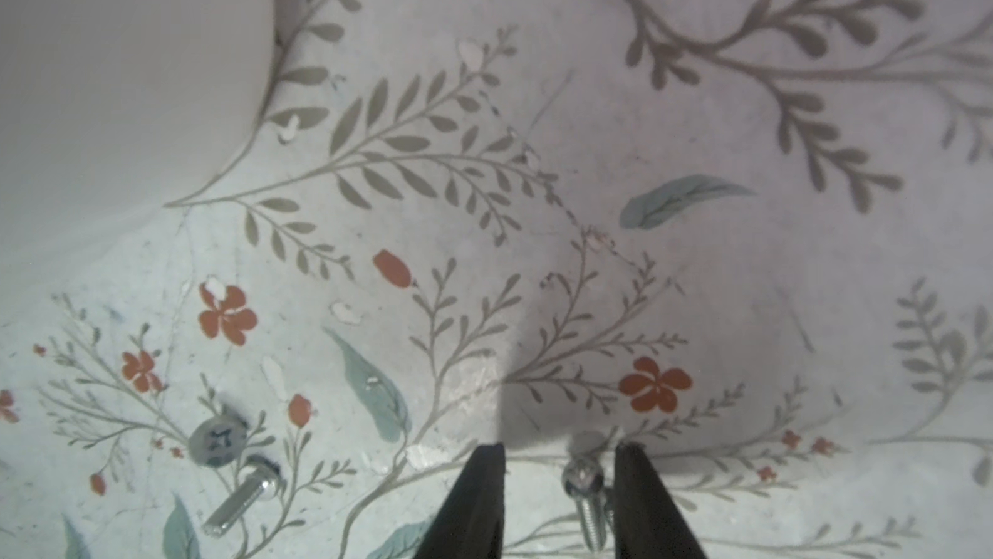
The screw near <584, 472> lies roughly 0.010 meters from the fingertips.
